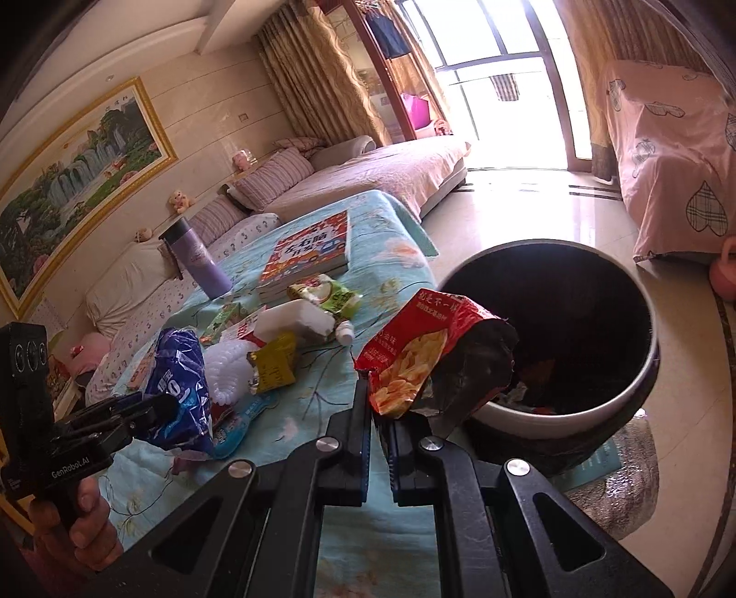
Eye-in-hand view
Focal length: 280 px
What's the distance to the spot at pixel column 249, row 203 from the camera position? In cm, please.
198.6
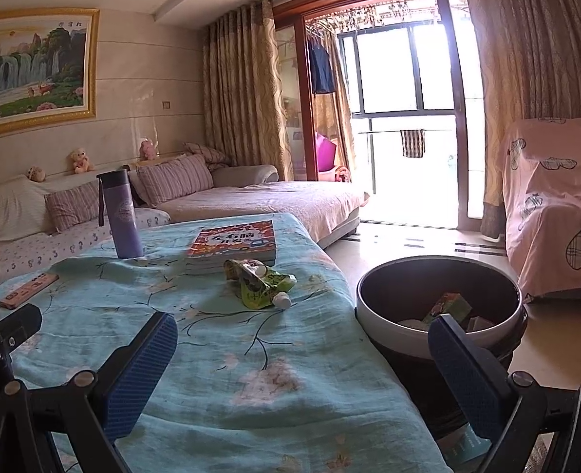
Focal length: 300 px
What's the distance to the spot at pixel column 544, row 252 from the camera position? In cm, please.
81.7
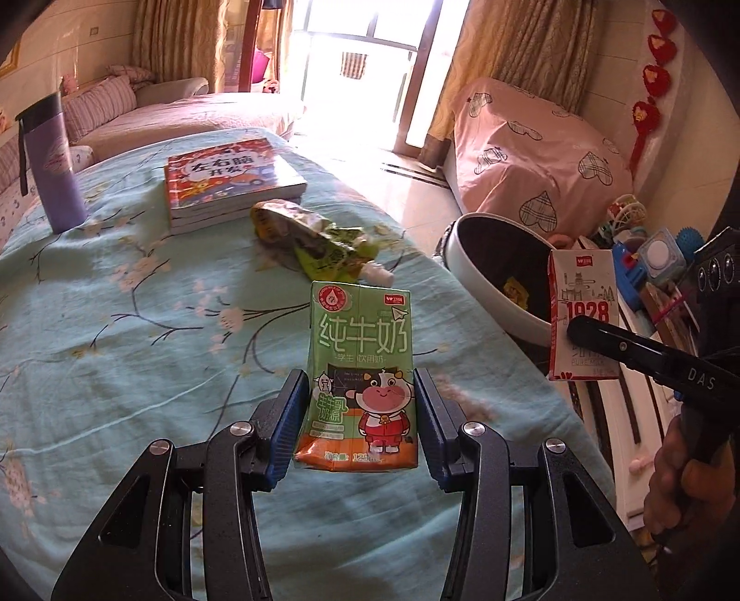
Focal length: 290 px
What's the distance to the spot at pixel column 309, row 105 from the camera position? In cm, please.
281.6
